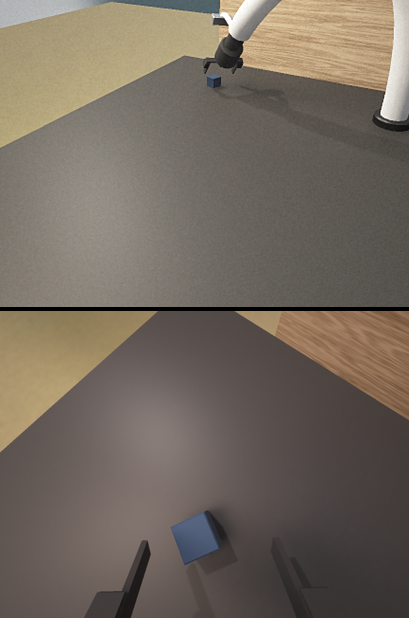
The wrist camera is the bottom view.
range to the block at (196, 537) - 13.3 centimetres
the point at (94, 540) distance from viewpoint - 17.3 centimetres
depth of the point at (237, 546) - 15.6 centimetres
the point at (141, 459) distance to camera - 18.6 centimetres
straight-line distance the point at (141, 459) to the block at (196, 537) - 10.1 centimetres
